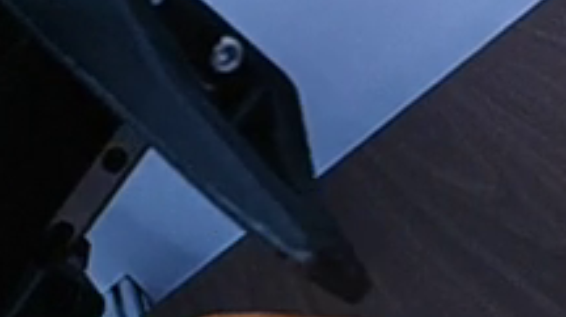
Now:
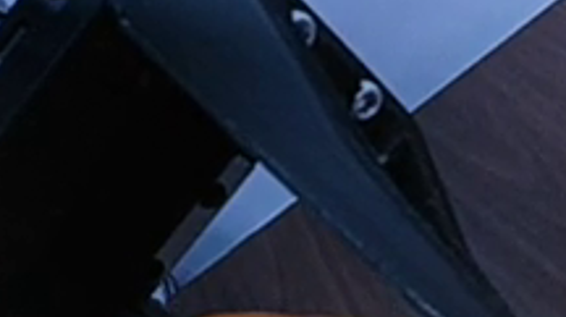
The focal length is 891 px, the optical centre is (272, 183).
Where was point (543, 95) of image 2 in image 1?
[506, 110]
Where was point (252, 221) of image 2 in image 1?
[224, 238]
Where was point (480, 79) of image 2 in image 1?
[445, 96]
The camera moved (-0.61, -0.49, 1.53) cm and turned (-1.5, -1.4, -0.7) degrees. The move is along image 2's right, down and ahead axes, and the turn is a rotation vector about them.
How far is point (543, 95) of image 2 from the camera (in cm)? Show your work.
Match in image 1: (506, 110)
Lens distortion: too large to triangulate
Depth by eye: about 61.5 cm
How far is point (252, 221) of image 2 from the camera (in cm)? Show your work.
Match in image 1: (224, 238)
Lens distortion: small
Without the rotation = (224, 238) rotated by (1.5, 1.4, 0.7) degrees = (245, 214)
Parallax in x = 245 - 252 = -7 px, too small to triangulate
Depth by eye: about 72.7 cm
